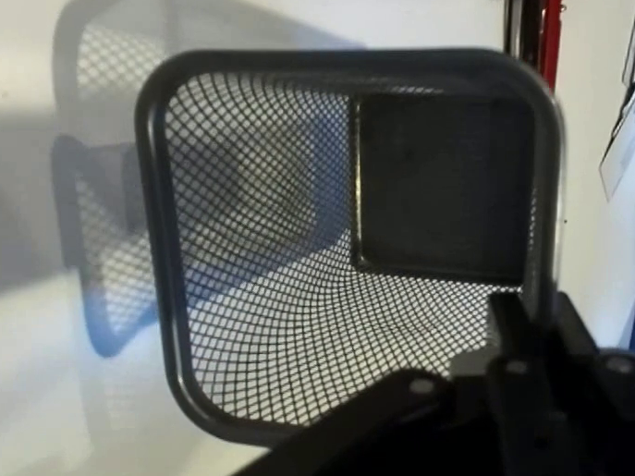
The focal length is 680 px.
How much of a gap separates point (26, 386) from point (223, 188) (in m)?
0.08

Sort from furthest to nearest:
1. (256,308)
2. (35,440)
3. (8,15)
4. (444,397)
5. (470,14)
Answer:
(470,14) → (256,308) → (35,440) → (8,15) → (444,397)

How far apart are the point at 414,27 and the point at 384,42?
24 millimetres

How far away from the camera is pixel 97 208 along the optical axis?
8.15 inches

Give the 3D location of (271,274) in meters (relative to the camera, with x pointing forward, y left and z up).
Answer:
(0.235, 0.015, -0.013)

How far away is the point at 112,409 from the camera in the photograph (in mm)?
226

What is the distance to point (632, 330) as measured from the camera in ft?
2.44

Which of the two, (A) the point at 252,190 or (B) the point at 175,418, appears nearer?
(A) the point at 252,190

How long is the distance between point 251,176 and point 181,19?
5.1 centimetres

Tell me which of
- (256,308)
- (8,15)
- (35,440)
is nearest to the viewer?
(8,15)

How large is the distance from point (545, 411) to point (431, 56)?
0.291ft

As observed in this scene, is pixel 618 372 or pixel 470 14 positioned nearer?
pixel 618 372

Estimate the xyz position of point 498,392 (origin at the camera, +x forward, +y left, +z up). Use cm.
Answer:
(11.3, -3.1, -2.7)

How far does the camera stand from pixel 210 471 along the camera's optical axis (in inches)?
10.39

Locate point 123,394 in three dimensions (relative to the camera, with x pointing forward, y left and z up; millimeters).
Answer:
(228, 62, -51)

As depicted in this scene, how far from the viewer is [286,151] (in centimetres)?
22.5

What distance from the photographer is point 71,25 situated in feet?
0.62

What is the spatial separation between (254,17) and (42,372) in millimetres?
130

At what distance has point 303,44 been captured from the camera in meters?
0.25

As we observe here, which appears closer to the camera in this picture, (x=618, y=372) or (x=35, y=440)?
(x=618, y=372)

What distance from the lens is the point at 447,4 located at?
1.053 ft

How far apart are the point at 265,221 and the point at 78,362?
7.1 centimetres

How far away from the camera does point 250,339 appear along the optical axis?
0.22 meters
